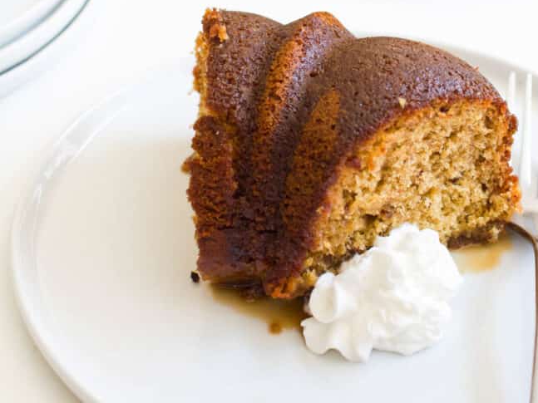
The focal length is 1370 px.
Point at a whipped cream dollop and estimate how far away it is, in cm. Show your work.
Pixel: (385, 297)
Edge pixels: (307, 343), (451, 258)
Span in pixels = √((451 - 307)² + (343 - 258)²) = 167 px
Real span ≈ 5.0 cm
Distance from the camera = focal length · real span / span in pixels = 1370 · 5.0 / 167 = 41.0 cm
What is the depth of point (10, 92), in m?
0.524
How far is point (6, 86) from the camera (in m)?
0.517
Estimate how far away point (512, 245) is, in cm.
43.7
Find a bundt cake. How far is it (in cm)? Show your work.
Pixel: (335, 149)
Edge pixels: (193, 152), (510, 142)
Span in pixels = √((510 - 193)² + (152 - 142)²) = 317 px
Real span ≈ 9.8 cm
Distance from the camera = focal length · real span / span in pixels = 1370 · 9.8 / 317 = 42.4 cm
